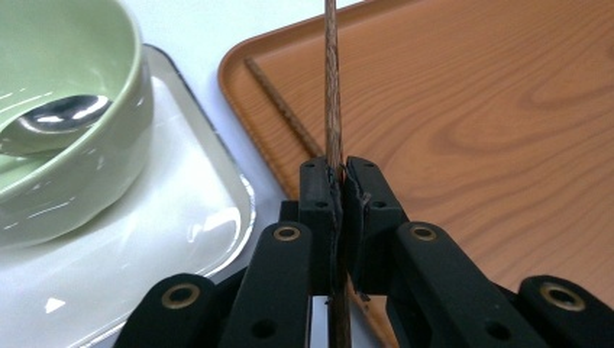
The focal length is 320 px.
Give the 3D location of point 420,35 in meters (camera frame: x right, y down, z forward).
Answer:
(0.083, -0.101, 0.228)

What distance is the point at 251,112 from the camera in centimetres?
18.4

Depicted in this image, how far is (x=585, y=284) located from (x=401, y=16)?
0.203 metres

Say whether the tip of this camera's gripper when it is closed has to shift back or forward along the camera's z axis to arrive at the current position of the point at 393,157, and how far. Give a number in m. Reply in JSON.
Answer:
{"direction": "forward", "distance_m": 0.064}

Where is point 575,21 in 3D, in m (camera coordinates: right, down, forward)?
(0.215, -0.123, 0.250)

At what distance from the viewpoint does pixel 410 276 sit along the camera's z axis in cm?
6.4

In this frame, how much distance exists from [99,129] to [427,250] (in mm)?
98

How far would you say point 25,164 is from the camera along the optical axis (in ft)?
0.504

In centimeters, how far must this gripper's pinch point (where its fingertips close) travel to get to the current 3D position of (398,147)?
8.2

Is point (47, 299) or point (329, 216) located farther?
point (47, 299)

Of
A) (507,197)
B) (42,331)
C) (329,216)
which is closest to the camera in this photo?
(329,216)

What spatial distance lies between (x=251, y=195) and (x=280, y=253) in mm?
96

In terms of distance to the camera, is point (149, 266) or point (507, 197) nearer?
point (149, 266)

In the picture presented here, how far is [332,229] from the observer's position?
79 mm

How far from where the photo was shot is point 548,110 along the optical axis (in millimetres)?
201

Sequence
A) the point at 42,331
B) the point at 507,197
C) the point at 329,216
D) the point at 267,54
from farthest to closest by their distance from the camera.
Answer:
1. the point at 267,54
2. the point at 507,197
3. the point at 42,331
4. the point at 329,216

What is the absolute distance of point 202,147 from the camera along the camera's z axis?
0.560ft

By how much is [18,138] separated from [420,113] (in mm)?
209

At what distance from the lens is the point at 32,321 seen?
127 mm

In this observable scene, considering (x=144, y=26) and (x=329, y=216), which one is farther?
(x=144, y=26)

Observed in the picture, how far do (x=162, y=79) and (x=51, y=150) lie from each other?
0.070 metres

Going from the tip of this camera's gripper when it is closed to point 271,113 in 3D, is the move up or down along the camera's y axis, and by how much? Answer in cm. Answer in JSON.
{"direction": "up", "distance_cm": 3.7}

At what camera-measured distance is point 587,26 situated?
24.8 centimetres

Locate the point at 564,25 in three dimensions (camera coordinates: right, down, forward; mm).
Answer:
(203, -118, 247)

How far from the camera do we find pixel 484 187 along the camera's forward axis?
0.559 feet

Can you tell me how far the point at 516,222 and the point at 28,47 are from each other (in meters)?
0.258

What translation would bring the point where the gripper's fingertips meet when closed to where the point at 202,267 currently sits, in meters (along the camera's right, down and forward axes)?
(-0.057, 0.040, 0.030)
